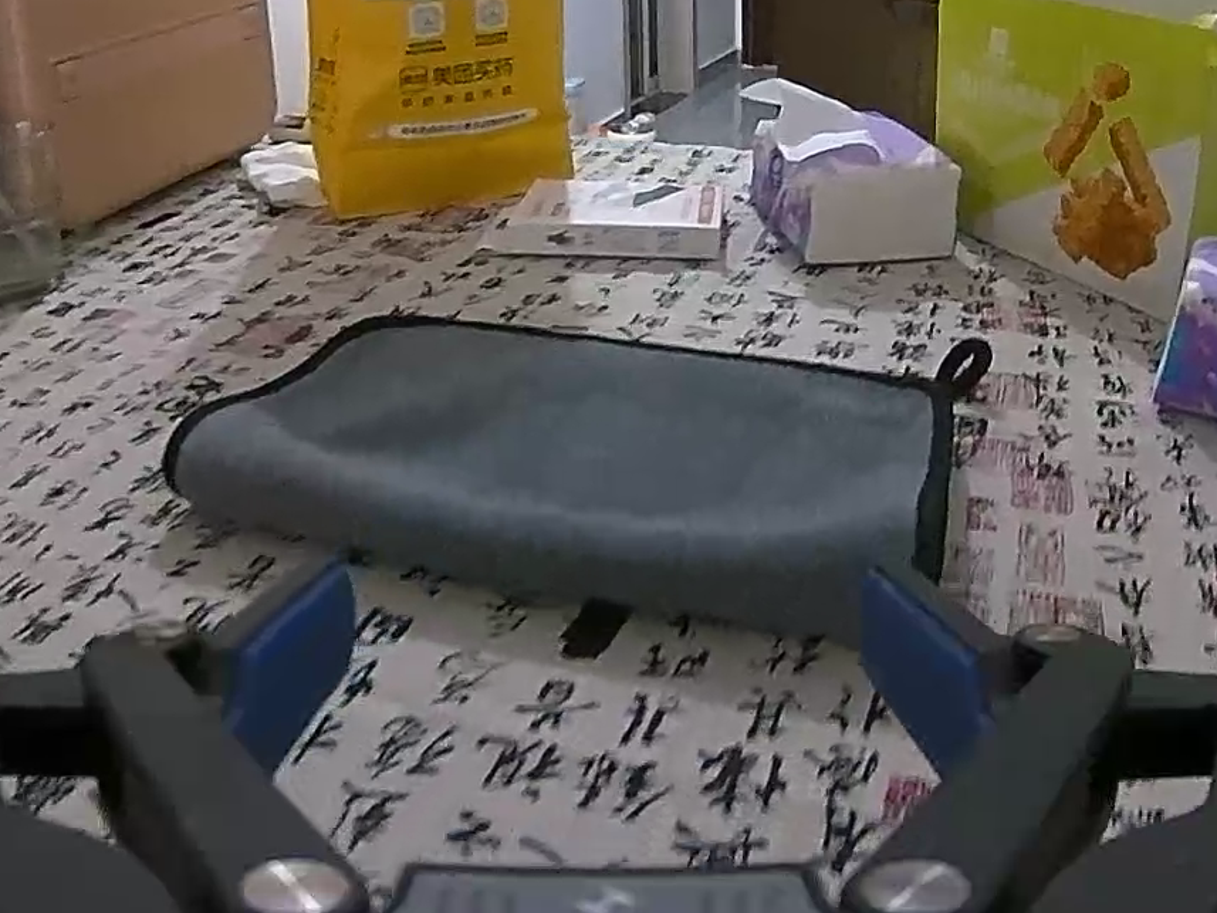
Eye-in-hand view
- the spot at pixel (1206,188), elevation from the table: 3 in
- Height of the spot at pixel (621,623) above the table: 0 in
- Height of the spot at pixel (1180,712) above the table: 7 in
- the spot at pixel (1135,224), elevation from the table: 2 in
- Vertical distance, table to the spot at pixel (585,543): 1 in
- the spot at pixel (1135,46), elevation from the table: 6 in
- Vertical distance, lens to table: 9 in
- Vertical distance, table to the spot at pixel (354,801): 0 in
